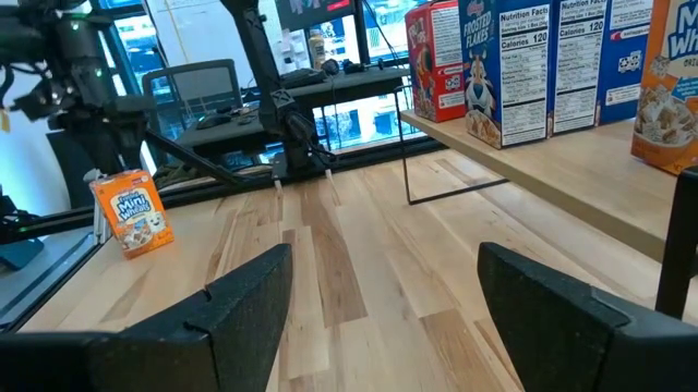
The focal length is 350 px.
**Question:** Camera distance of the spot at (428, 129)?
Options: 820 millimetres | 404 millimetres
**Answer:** 404 millimetres

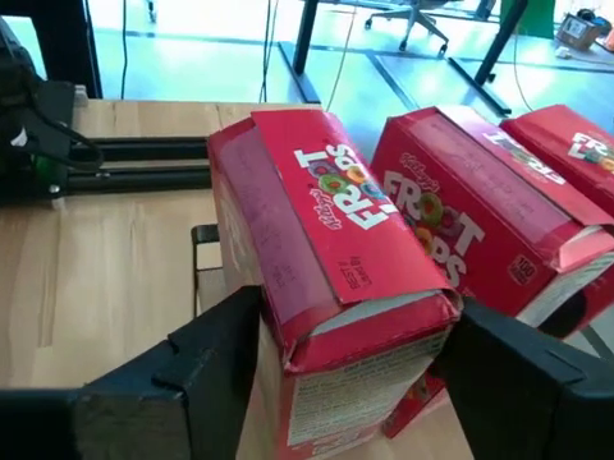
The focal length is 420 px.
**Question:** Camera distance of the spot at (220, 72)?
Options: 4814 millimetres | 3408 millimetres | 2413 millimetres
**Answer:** 2413 millimetres

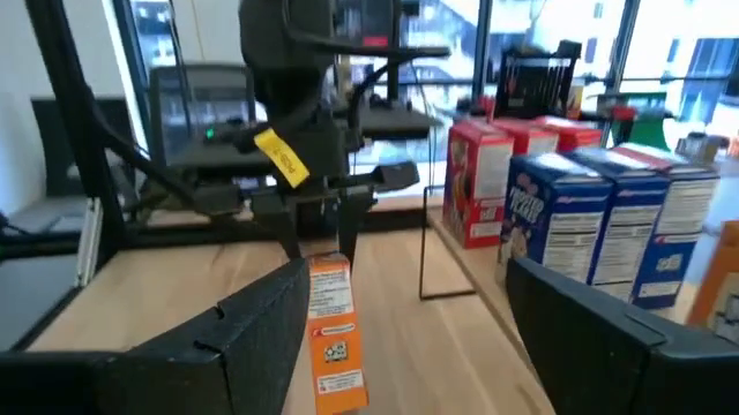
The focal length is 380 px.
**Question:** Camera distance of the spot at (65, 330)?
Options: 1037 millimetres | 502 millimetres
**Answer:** 502 millimetres

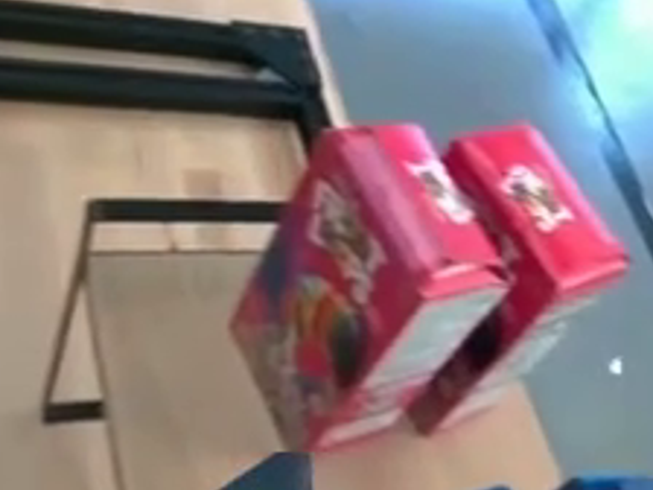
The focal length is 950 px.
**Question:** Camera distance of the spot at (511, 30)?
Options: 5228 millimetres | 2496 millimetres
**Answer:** 2496 millimetres

